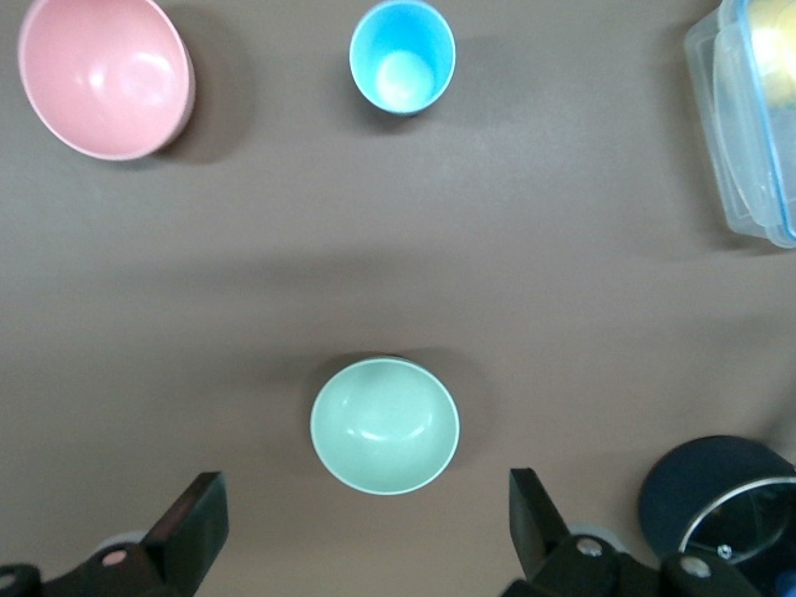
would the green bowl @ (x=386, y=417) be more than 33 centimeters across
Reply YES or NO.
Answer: NO.
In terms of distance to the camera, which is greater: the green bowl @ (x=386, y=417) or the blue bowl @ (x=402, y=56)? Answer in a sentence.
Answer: The green bowl is further.
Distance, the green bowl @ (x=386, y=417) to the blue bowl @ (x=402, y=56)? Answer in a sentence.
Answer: The distance is about 33.6 centimeters.
